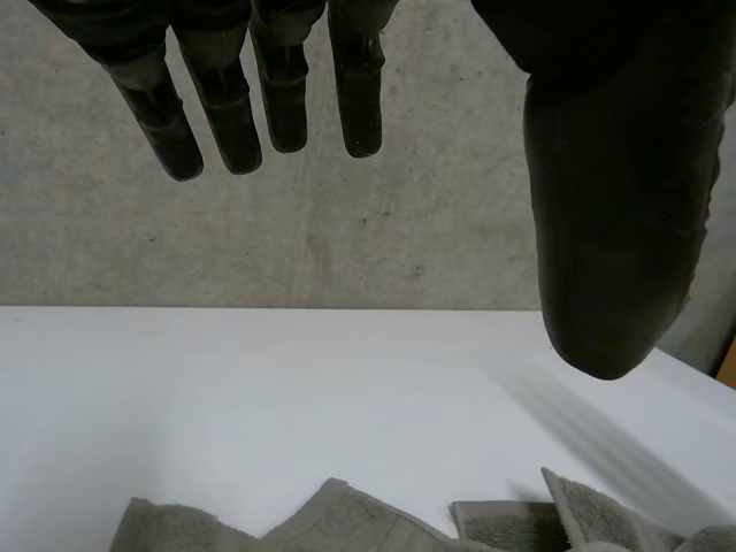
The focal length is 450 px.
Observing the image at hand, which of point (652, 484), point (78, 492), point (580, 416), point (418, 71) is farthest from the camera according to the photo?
point (418, 71)

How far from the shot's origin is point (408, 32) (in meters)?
0.64

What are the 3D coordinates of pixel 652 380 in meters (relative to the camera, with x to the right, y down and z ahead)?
(0.431, 0.153, 0.680)

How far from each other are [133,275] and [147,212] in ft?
0.30

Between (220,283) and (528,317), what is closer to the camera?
(220,283)

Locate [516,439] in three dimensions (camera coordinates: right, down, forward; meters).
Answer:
(0.156, 0.169, 0.475)

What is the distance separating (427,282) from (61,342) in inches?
21.47

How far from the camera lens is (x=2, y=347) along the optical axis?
49.6 cm

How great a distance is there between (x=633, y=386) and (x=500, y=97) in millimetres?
488

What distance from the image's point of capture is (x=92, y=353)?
0.51 m

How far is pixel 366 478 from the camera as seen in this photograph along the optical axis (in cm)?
38.6

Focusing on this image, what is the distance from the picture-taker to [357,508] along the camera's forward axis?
345 mm

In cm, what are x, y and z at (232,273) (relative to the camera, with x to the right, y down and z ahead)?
(-20.3, -1.0, 67.4)

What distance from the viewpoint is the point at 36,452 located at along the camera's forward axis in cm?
36.3

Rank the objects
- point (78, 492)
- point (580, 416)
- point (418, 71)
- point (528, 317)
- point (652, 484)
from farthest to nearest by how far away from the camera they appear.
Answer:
point (528, 317), point (418, 71), point (580, 416), point (652, 484), point (78, 492)

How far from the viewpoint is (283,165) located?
64.7 centimetres

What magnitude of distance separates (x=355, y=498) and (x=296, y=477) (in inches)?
2.17

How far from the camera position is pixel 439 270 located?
805 millimetres

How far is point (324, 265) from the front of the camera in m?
0.72

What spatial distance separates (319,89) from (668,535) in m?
0.63

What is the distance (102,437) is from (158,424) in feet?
0.15

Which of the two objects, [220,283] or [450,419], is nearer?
[450,419]

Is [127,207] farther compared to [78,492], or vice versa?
[127,207]
